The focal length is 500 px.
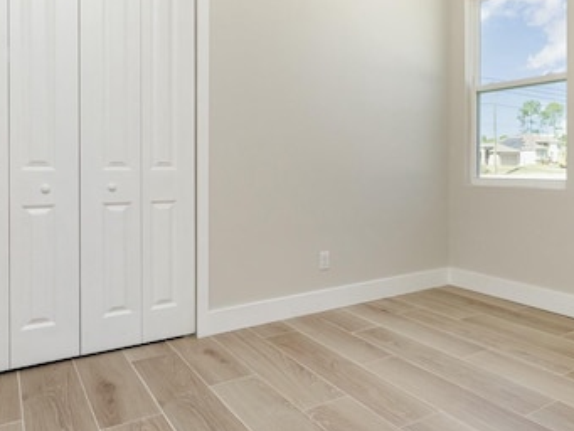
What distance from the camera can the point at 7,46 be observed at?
243 centimetres

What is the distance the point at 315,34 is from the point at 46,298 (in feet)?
6.98

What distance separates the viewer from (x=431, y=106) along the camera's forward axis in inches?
148

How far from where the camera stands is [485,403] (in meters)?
2.01

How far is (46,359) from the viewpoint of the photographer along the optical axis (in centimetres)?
264

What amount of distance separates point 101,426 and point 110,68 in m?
1.67

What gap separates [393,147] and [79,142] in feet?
6.75

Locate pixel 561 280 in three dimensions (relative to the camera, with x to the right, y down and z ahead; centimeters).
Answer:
(179, 42, 308)

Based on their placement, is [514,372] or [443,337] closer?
[514,372]

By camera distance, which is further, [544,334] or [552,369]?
[544,334]

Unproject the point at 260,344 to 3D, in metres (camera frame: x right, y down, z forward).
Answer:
(-0.12, 0.68, 2.80)

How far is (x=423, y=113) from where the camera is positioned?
3721 mm

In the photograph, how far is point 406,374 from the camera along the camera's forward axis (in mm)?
2326

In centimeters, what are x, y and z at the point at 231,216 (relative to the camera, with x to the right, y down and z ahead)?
(-31, -1, 301)

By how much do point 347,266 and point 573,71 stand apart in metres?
1.96

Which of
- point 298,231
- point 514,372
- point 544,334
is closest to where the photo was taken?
point 514,372

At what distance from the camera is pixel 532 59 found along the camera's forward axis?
128 inches

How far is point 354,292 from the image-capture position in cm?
350

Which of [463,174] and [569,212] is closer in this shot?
[569,212]

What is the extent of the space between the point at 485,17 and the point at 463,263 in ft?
6.34

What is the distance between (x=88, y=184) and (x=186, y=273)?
70cm

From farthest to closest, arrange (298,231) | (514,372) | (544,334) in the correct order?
(298,231), (544,334), (514,372)

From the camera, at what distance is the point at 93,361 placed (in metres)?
2.68
